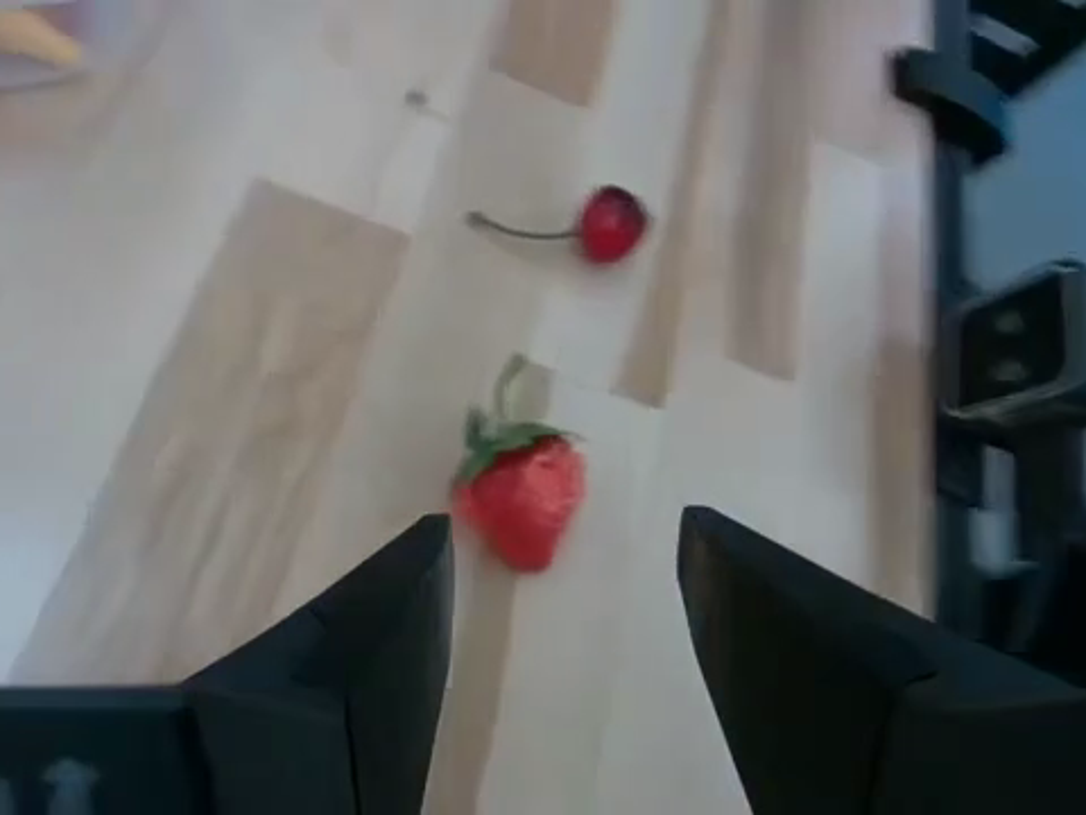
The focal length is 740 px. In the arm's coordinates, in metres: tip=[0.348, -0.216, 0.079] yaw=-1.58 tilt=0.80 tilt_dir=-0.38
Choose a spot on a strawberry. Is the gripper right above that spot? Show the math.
Strawberry: at (523, 492)
Where the gripper would land: (422, 609)
Offset right in the picture ≈ 0.015 m
Offset up in the picture ≈ 0.023 m
Picture right, in the arm's axes = (cos(yaw), sin(yaw)) = (cos(-1.58), sin(-1.58)) = (-0.009, -1.000)
Picture up, in the arm's axes = (-sin(yaw), cos(yaw)) = (1.000, -0.009)
Move = offset right × picture right + offset up × picture up = 0.015 × (-0.009, -1.000) + 0.023 × (1.000, -0.009) = (0.023, -0.015) m
Goal = tip + move = (0.348, -0.216) + (0.023, -0.015) = (0.371, -0.231) m
Distance to move = √(0.023² + (-0.015)²) = 0.027 m
Lined up (within 0.02 m)? 0.027 ≥ 0.02, so no
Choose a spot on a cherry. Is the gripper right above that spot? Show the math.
Cherry: at (607, 225)
Where the gripper would land: (422, 609)
Offset right in the picture ≈ 0.046 m
Offset up in the picture ≈ 0.109 m
Picture right, in the arm's axes = (cos(yaw), sin(yaw)) = (cos(-1.58), sin(-1.58)) = (-0.009, -1.000)
Picture up, in the arm's axes = (-sin(yaw), cos(yaw)) = (1.000, -0.009)
Move = offset right × picture right + offset up × picture up = 0.046 × (-0.009, -1.000) + 0.109 × (1.000, -0.009) = (0.109, -0.047) m
Goal = tip + move = (0.348, -0.216) + (0.109, -0.047) = (0.457, -0.263) m
Distance to move = √(0.109² + (-0.047)²) = 0.119 m
Lined up (within 0.02 m)? 0.119 ≥ 0.02, so no
